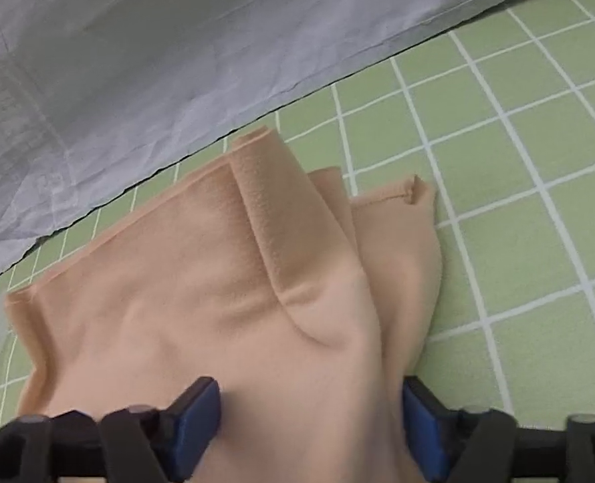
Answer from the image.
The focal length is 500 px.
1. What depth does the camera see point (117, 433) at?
Depth: 82 mm.
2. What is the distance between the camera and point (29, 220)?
Depth: 386 mm.
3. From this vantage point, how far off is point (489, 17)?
It's roughly 253 mm from the lens.
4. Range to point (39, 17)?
264 mm, roughly.
